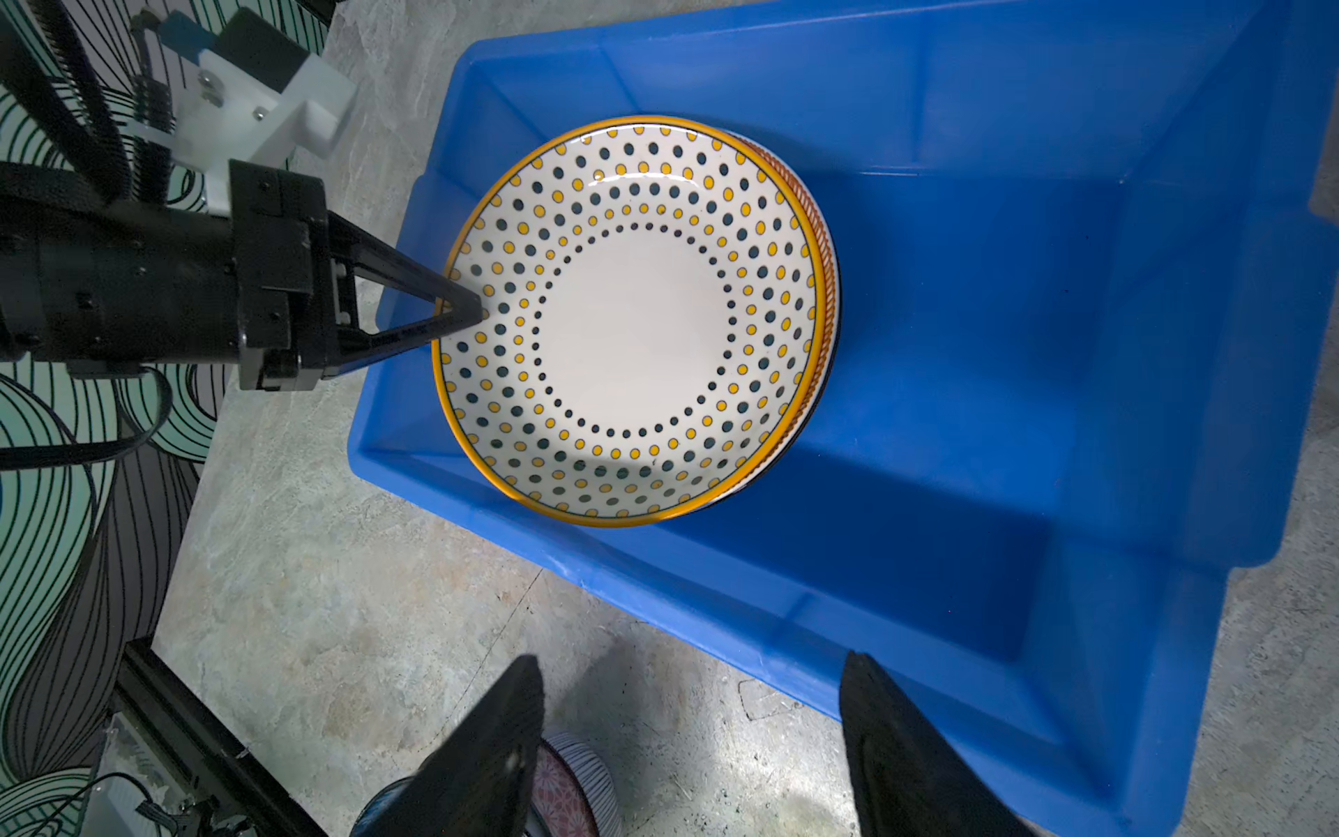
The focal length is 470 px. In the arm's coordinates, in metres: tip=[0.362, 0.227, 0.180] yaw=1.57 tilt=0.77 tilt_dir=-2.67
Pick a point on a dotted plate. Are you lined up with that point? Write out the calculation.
Dotted plate: pixel (637, 319)
Where the gripper would land if lowered vertically: (812, 578)
Offset right in the picture ~ -0.086 m
Offset up in the picture ~ 0.134 m
Picture right, in the arm's axes = (cos(yaw), sin(yaw)) = (cos(1.57), sin(1.57)) = (0.001, 1.000)
Picture up, in the arm's axes = (-sin(yaw), cos(yaw)) = (-1.000, 0.001)
Move = offset right * picture right + offset up * picture up = -0.086 * (0.001, 1.000) + 0.134 * (-1.000, 0.001) = (-0.134, -0.086) m
New position = tip + move = (0.362, 0.227) + (-0.134, -0.086) = (0.228, 0.141) m
Length of the move = sqrt((-0.134)**2 + (-0.086)**2) = 0.159 m
Lined up (within 0.02 m)? 0.159 >= 0.02, so no
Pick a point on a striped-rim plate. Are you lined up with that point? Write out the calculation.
Striped-rim plate: pixel (808, 212)
Where the gripper would land if lowered vertically: (812, 578)
Offset right in the picture ~ 0.016 m
Offset up in the picture ~ 0.160 m
Picture right, in the arm's axes = (cos(yaw), sin(yaw)) = (cos(1.57), sin(1.57)) = (0.001, 1.000)
Picture up, in the arm's axes = (-sin(yaw), cos(yaw)) = (-1.000, 0.001)
Move = offset right * picture right + offset up * picture up = 0.016 * (0.001, 1.000) + 0.160 * (-1.000, 0.001) = (-0.160, 0.016) m
New position = tip + move = (0.362, 0.227) + (-0.160, 0.016) = (0.202, 0.243) m
Length of the move = sqrt((-0.160)**2 + 0.016**2) = 0.161 m
Lined up (within 0.02 m)? 0.161 >= 0.02, so no
